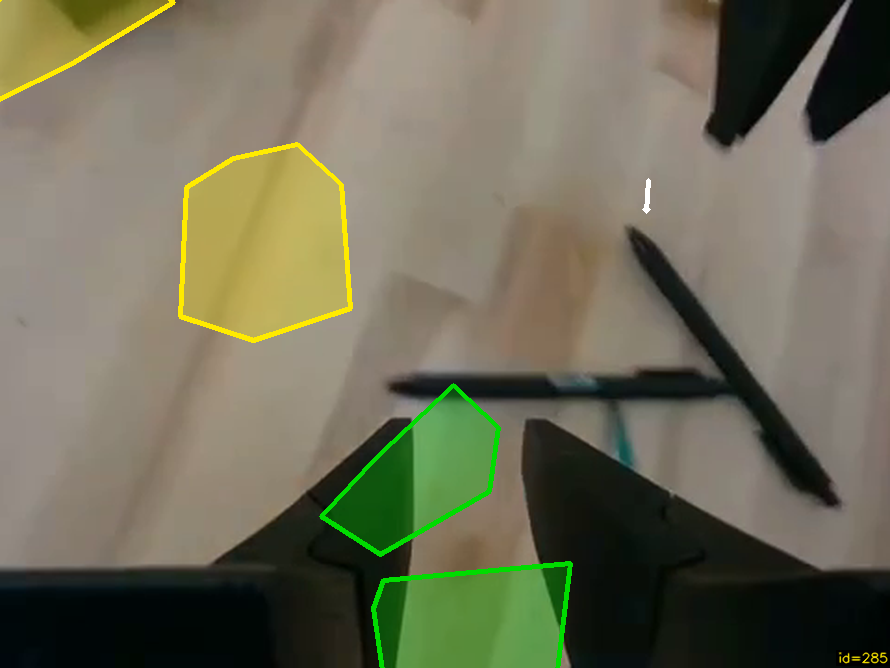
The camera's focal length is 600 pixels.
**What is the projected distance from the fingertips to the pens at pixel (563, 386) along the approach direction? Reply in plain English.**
In the gripper's forward direction, the gap from the tips to the pens at pixel (563, 386) measures 134 mm.

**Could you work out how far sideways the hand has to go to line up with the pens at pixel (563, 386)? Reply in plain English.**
The arm's lateral step to align the jaws with the pens at pixel (563, 386) is 50 mm right.

